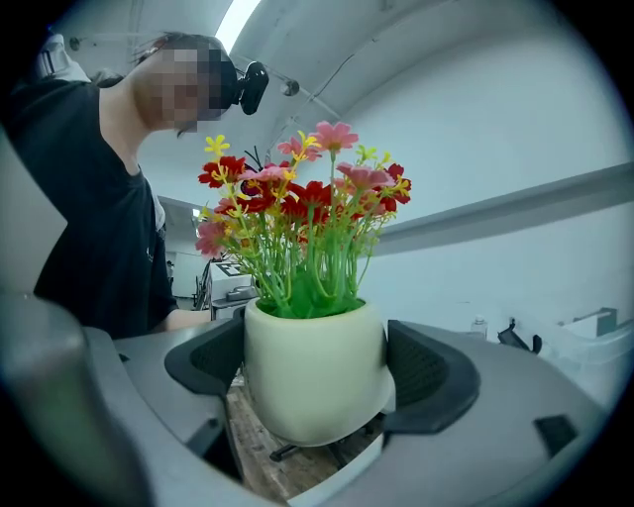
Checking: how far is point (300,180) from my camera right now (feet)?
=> Roughly 6.7ft
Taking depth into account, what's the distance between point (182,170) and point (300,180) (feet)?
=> Roughly 6.4ft
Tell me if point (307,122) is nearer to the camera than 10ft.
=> Yes
